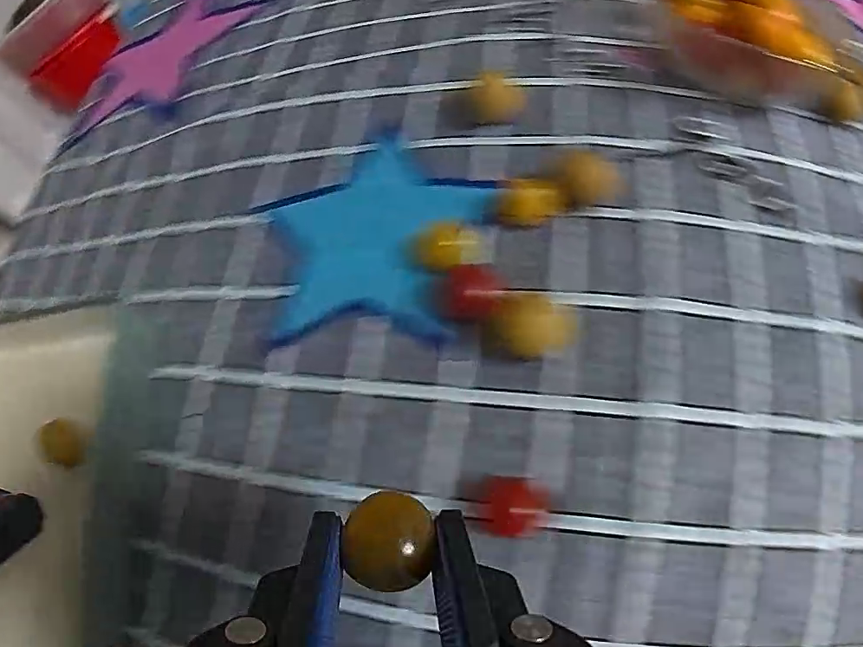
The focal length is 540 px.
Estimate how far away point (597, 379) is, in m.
0.188
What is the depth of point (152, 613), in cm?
21.7
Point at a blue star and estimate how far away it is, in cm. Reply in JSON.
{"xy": [351, 231], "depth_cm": 24.4}
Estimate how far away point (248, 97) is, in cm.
30.8
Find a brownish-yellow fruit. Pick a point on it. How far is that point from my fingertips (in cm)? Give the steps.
Where the fingertips would meet: pixel (388, 541), depth ≈ 12.9 cm
Brownish-yellow fruit: pixel (389, 532), depth ≈ 10.7 cm
Ahead = object depth − fingertip depth = 10.7 − 12.9 = -2.2 cm
Right of the fingertips ≈ 0.0 cm
Down from the fingertips ≈ -0.8 cm
Distance = √(ahead² + right² + down²) = √((-2.2)² + 0.0² + (-0.8)²) = 2.3 cm
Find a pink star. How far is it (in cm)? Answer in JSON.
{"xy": [144, 71], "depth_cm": 38.0}
